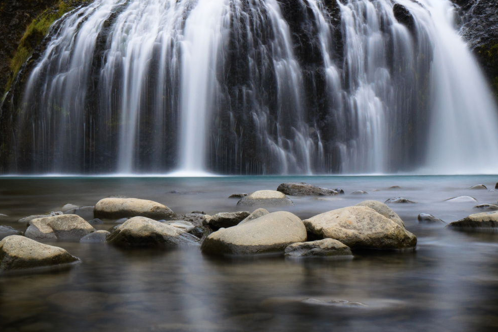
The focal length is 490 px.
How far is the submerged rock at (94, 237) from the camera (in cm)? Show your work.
Edge pixels: (79, 241), (110, 233)
True span ≈ 31.8 cm
Apparent span = √((110 − 79)² + (241 − 233)²) = 32 px
Depth = focal length × true span ÷ apparent span = 490 × 31.8 ÷ 32 = 486.9 cm
